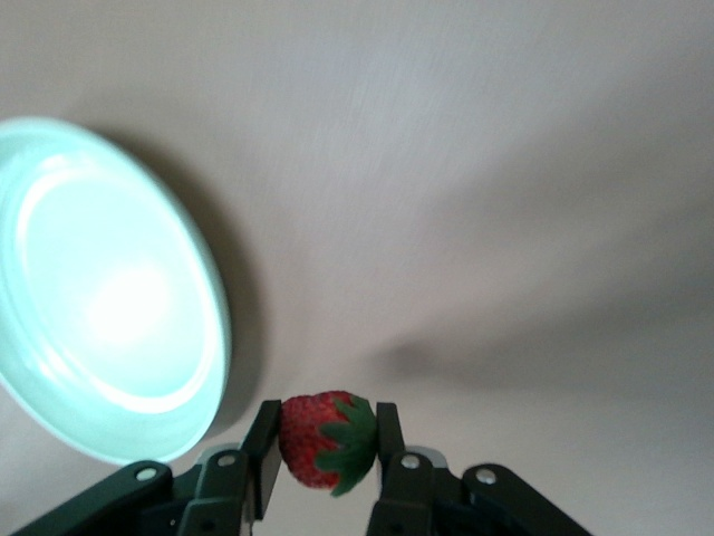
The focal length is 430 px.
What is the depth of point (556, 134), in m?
0.158
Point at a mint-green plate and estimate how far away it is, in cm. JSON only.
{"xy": [115, 326], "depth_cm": 25.4}
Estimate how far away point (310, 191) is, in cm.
19.8
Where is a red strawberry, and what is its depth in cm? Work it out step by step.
Location: (328, 429)
Opposite edges: (327, 392), (327, 487)
Apparent span = 487 − 392 = 95 px
Physical span ≈ 2.9 cm
Distance = focal length × physical span / apparent span = 430 × 2.9 / 95 = 13.1 cm
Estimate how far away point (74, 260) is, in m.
0.249
